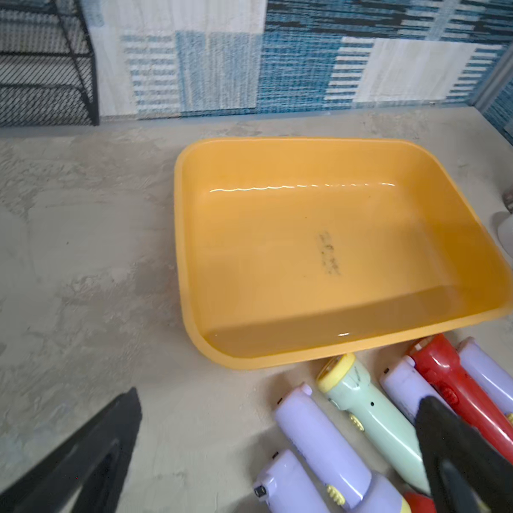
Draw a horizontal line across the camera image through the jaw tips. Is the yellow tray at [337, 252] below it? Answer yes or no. No.
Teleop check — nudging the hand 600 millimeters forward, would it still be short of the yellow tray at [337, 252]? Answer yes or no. No.
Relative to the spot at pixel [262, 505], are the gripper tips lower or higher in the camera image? The gripper tips are higher in the camera image.
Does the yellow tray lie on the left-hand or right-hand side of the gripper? The yellow tray is positioned to the gripper's right.
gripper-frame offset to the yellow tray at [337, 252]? Shift 72 millimeters to the right, 81 millimeters down and 265 millimeters forward.
